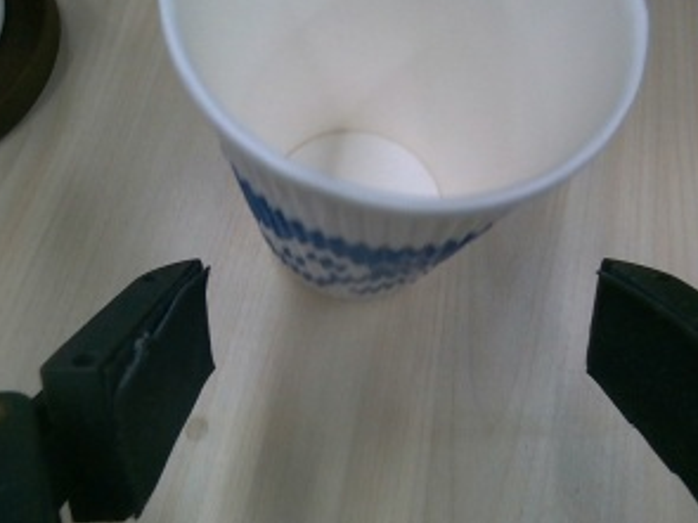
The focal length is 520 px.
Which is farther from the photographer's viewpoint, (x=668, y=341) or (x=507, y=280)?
(x=507, y=280)

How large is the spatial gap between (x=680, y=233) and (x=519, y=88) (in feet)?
0.334

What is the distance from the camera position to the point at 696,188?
0.185 meters

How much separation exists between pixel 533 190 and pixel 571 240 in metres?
0.108

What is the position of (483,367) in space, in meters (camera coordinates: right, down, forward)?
(0.040, 0.032, 0.153)

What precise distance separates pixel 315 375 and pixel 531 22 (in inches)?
4.11

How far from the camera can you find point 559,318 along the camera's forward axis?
6.33 inches

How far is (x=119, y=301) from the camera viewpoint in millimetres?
83

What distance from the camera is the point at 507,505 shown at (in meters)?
0.141

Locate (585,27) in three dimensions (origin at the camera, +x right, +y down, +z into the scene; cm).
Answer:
(4.4, -4.4, 9.5)

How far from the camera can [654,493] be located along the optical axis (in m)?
0.145

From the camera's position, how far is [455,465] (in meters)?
0.143

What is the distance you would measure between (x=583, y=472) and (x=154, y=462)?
12.1cm

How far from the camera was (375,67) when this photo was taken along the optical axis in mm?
143

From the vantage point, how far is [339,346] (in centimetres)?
15.2

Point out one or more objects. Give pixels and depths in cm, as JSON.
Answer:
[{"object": "cup", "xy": [370, 249], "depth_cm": 9.1}]

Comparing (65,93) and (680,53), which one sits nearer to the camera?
(65,93)

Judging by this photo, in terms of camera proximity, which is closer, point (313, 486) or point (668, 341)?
point (668, 341)
